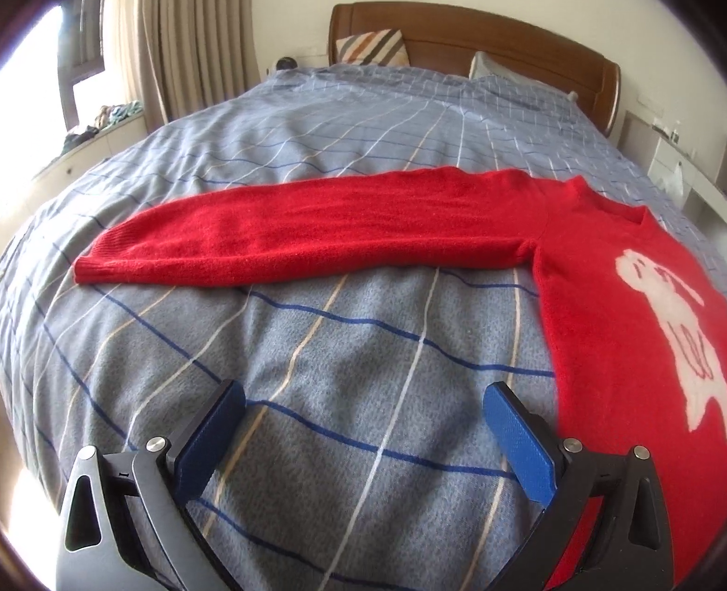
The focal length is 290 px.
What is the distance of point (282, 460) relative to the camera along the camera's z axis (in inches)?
3.38

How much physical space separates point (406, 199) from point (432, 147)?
0.162 metres

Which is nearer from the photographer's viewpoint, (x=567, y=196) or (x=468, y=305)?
(x=468, y=305)

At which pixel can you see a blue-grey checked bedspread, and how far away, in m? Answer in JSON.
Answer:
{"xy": [319, 355], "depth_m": 0.117}

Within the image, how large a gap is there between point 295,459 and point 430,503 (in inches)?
1.93

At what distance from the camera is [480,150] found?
12.71 inches

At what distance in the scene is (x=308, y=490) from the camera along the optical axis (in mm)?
80

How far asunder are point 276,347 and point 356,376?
1.48 inches

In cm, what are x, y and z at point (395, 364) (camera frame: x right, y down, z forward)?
(1.3, 2.8, 11.4)

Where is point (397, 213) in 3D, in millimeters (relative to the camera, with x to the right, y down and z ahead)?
(22, -54, 182)

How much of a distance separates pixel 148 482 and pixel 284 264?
0.119 m

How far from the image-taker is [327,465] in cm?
8.7

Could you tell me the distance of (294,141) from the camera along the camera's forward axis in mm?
293

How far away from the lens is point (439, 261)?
0.502 ft

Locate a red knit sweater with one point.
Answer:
(612, 318)

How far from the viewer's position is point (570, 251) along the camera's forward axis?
16.6cm

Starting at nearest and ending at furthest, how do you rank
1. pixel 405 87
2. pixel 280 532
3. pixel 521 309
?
pixel 280 532
pixel 521 309
pixel 405 87

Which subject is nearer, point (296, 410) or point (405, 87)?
point (296, 410)

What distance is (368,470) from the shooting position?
0.085 meters
